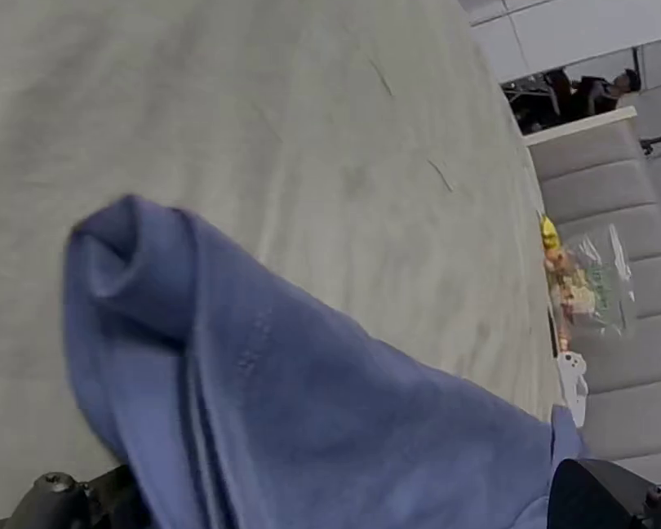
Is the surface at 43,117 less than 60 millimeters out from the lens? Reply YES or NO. NO
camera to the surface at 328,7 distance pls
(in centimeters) approximately 24.6 centimeters
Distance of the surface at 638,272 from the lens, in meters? approximately 0.993 meters
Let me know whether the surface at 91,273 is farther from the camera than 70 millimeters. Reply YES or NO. YES
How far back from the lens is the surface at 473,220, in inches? approximately 17.3 inches
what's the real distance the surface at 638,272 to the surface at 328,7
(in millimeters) approximately 1088 millimeters
